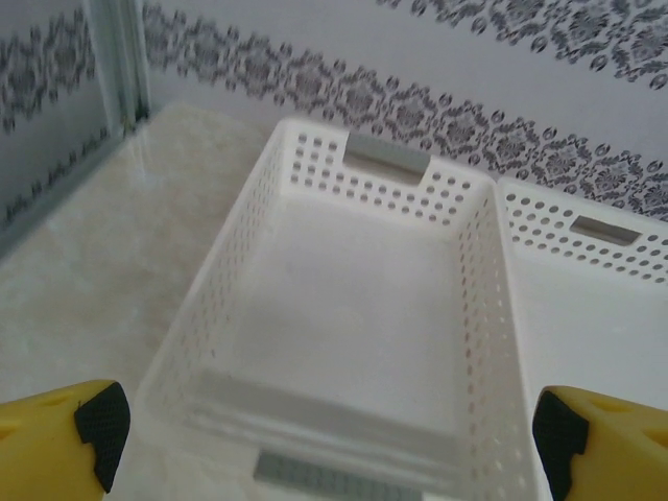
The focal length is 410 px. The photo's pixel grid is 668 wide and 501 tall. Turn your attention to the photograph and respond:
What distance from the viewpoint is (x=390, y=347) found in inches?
13.17

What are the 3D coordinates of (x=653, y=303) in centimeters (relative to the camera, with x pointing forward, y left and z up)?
(43.3, -34.9, -5.3)

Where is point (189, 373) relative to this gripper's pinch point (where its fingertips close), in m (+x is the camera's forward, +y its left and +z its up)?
(0.167, 0.088, -0.042)

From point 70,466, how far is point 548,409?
9.8cm

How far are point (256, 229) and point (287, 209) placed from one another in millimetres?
63

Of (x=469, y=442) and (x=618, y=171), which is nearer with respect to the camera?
(x=469, y=442)

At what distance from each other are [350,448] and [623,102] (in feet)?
1.367

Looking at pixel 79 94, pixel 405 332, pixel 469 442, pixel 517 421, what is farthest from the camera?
pixel 79 94

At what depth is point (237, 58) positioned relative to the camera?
457 millimetres

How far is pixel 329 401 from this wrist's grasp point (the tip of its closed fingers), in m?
0.214

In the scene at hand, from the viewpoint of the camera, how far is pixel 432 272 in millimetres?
397

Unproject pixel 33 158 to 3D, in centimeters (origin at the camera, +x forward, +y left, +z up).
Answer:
(40.3, 29.1, 9.5)

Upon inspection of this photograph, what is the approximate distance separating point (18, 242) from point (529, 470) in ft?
1.306

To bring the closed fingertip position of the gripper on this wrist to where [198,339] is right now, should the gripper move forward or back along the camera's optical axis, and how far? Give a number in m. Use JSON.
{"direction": "forward", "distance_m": 0.171}

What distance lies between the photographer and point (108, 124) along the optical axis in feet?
1.636

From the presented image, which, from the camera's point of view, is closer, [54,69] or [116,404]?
[116,404]

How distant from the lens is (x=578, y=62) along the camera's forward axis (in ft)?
1.272

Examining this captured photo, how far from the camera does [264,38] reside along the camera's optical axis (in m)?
0.435

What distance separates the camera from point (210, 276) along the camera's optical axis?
0.258m

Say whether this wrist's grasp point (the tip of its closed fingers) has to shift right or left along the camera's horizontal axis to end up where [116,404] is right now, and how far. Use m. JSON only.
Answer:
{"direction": "left", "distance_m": 0.048}

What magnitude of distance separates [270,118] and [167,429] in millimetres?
397

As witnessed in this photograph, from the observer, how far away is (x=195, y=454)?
0.609ft

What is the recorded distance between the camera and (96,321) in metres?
0.301

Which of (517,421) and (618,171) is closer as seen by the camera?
(517,421)

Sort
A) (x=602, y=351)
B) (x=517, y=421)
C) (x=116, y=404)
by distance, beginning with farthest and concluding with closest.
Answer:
(x=602, y=351) → (x=517, y=421) → (x=116, y=404)

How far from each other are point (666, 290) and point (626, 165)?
142 millimetres

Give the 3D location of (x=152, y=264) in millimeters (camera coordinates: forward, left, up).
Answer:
(345, 147, -9)
